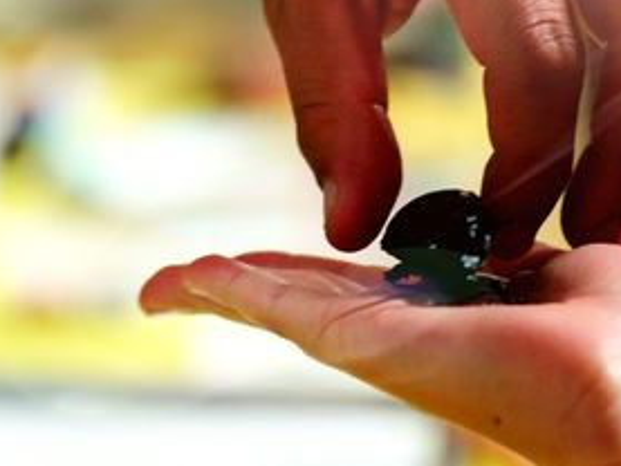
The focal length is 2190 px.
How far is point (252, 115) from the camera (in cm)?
48.5
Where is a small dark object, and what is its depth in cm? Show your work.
Location: (442, 249)
Edges: (413, 200), (476, 301)
Size in the image = √((476 - 413)² + (301 - 200)²) = 119 px
Real size ≈ 2.6 cm
Depth = focal length × real size / size in the image = 2190 × 2.6 / 119 = 47.8 cm
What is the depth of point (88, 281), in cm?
49.2
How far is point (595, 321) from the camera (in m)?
0.47
